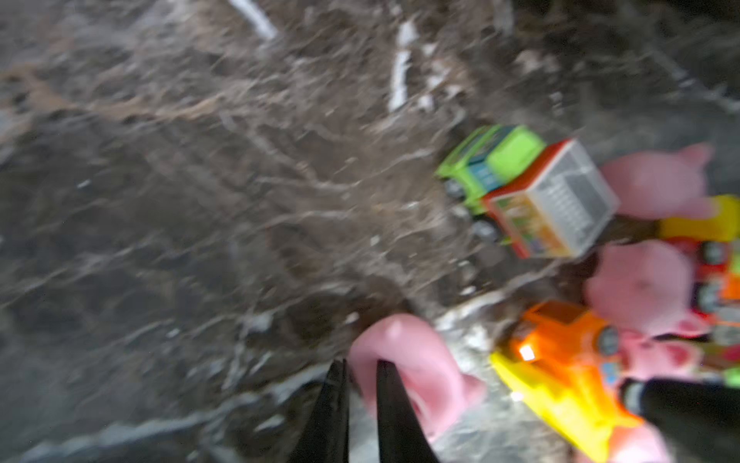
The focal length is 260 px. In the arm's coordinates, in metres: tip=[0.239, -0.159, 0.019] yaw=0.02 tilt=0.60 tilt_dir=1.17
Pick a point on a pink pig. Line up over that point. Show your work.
Pink pig: at (402, 340)
Spot straight below the gripper: (363, 371)
Offset right in the image ≈ 0.009 m
Offset up in the image ≈ 0.014 m
Image right, in the arm's axes = (cos(yaw), sin(yaw)) = (cos(0.02), sin(0.02)) = (1.000, 0.020)
Image up, in the arm's axes = (-sin(yaw), cos(yaw)) = (-0.020, 1.000)
Move = offset right · image right + offset up · image up = 0.009 · (1.000, 0.020) + 0.014 · (-0.020, 1.000) = (0.009, 0.014) m
New position = tip + move = (0.239, -0.159) + (0.009, 0.014) = (0.248, -0.145) m
Length of the move = √(0.009² + 0.014²) = 0.017 m
Already lined up (within 0.02 m)? 0.017 < 0.02, so yes
